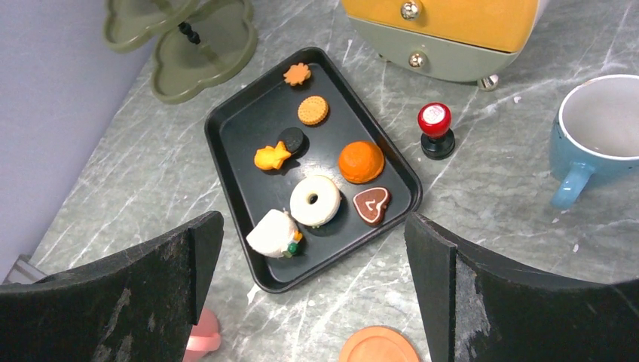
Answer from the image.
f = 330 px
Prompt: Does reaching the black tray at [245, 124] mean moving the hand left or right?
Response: left

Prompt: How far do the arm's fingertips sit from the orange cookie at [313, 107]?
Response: 37.6 cm

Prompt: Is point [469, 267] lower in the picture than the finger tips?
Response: yes

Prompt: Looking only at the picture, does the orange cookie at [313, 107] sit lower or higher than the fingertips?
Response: higher

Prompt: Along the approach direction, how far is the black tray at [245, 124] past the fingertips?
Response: 34.8 cm

